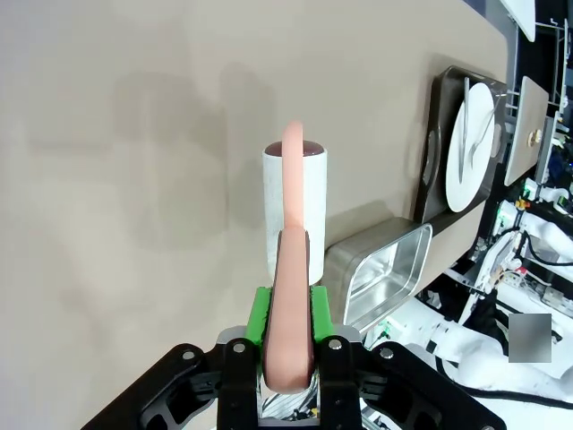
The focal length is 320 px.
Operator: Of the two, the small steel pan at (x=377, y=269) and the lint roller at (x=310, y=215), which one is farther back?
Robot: The small steel pan
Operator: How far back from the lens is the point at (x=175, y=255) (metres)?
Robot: 0.26 m
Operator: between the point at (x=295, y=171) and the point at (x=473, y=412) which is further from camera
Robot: The point at (x=295, y=171)
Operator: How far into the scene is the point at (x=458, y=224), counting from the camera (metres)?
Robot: 0.69 m
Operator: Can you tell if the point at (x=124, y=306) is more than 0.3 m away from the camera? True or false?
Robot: False
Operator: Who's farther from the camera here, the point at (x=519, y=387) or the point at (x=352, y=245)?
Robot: The point at (x=519, y=387)
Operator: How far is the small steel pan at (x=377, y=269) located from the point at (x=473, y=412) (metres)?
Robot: 0.42 m
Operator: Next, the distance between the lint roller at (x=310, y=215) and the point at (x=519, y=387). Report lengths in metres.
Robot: 0.79 m
